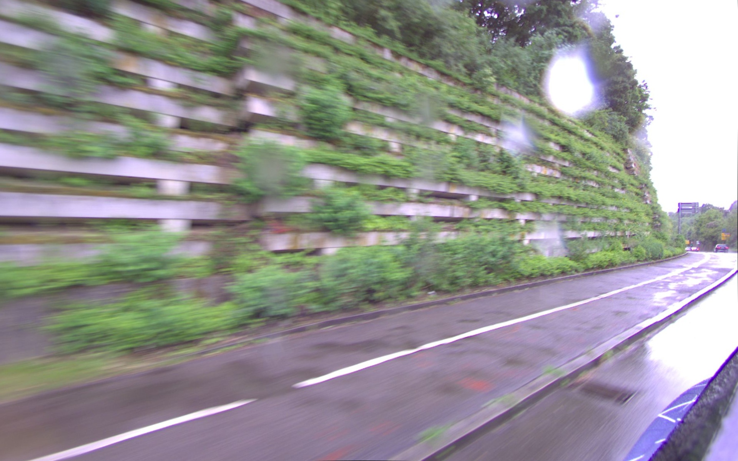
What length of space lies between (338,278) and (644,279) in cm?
991

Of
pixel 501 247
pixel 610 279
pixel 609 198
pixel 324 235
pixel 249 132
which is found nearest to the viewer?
pixel 249 132

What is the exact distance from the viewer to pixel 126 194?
5.28m

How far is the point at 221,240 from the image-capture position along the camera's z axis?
5.64m

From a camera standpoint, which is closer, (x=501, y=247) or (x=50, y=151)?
(x=50, y=151)

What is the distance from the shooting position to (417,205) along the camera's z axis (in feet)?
27.3

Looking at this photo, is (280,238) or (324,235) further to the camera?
(324,235)

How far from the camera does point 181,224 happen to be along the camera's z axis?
5.76m

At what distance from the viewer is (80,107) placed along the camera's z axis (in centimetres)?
581

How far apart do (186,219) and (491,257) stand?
6.04m

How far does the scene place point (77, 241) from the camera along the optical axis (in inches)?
189

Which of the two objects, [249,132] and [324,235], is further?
[324,235]

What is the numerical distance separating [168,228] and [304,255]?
2141 mm

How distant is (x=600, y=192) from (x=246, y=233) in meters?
15.4

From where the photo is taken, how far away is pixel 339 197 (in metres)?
6.47

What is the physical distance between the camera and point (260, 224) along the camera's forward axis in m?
6.23

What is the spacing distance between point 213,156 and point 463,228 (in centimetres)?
581

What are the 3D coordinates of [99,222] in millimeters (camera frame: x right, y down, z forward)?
(-3647, -47, 5256)

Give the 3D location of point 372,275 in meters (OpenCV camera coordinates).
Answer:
(0.13, 0.76, 6.11)

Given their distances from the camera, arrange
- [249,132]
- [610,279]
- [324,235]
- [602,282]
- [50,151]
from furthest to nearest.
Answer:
[610,279]
[602,282]
[324,235]
[249,132]
[50,151]

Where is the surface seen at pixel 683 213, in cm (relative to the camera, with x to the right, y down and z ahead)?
(2874, -111, 3435)

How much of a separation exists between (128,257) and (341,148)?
4.36m

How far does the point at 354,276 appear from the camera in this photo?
580 centimetres
